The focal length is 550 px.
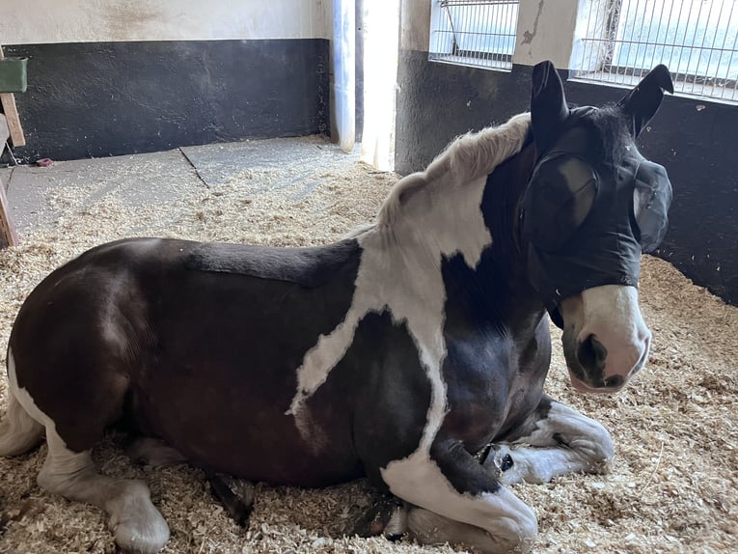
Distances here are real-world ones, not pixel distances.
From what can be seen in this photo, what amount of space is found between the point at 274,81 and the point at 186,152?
151 centimetres

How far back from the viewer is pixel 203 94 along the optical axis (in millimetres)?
6682

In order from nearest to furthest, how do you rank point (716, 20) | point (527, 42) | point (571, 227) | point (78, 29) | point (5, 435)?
point (571, 227), point (5, 435), point (716, 20), point (527, 42), point (78, 29)

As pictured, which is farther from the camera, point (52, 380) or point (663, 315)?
point (663, 315)

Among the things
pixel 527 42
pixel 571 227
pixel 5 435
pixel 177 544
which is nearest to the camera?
pixel 571 227

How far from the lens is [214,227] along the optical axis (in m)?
3.89

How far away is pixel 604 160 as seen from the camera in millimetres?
1111

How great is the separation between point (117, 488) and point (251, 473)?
37 cm

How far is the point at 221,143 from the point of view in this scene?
6.85 m

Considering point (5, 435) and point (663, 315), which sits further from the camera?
point (663, 315)

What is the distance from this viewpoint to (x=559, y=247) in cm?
114

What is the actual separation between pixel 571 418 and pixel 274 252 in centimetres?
106

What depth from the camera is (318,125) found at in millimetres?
7317

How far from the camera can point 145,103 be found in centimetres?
642

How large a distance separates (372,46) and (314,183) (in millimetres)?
1646

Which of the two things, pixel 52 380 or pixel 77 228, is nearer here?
pixel 52 380

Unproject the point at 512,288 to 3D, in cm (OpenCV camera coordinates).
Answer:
(36, 3, 139)

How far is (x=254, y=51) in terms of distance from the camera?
6.83 metres

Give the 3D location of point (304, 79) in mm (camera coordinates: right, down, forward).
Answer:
(-833, -2544, 7122)

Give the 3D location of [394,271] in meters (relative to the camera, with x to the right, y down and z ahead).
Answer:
(0.07, -0.01, 1.44)

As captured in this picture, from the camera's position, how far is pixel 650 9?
9.97 feet

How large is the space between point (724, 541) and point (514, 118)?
1168mm

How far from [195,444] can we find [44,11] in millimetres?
6100
